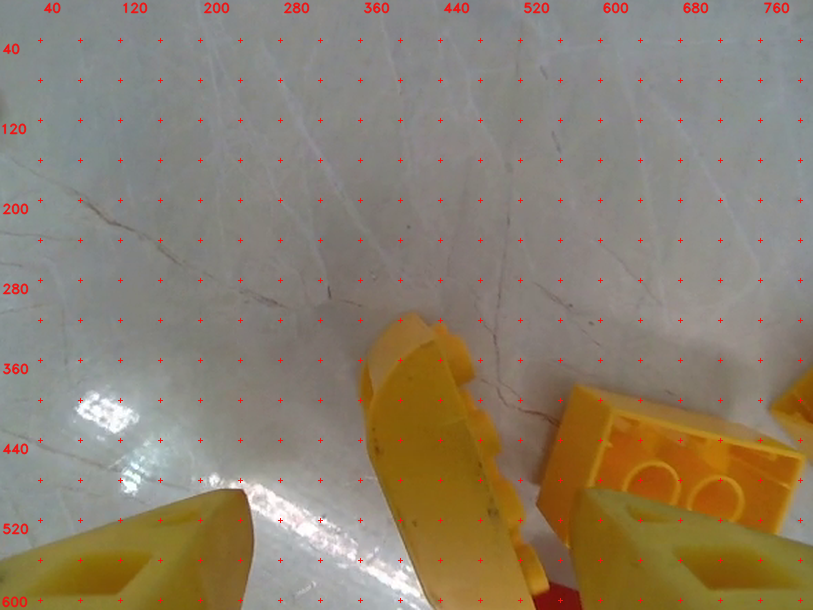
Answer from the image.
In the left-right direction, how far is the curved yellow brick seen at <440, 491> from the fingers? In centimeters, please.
Right 0.6 centimeters
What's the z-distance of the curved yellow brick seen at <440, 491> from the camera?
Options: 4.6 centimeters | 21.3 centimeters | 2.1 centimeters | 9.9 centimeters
9.9 centimeters
